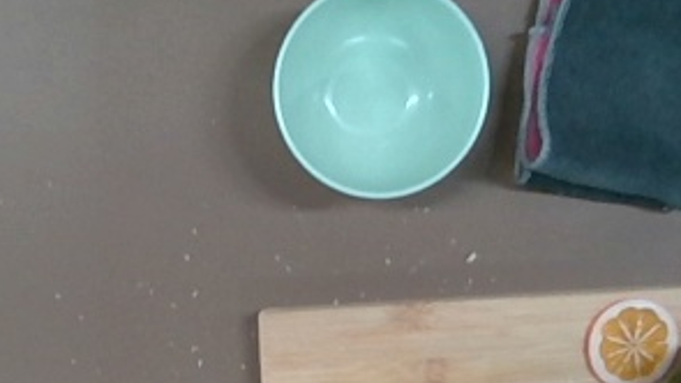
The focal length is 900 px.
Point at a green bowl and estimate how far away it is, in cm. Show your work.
Position in the image: (384, 63)
Endpoints: (273, 86), (488, 86)
Size in the image = 488 - 273 = 215 px
Real size: about 12.0 cm
Distance = focal length * real size / size in the image = 900 * 12.0 / 215 = 50.2 cm
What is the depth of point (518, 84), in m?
0.546
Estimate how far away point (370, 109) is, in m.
0.533
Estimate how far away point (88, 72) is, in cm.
54.7
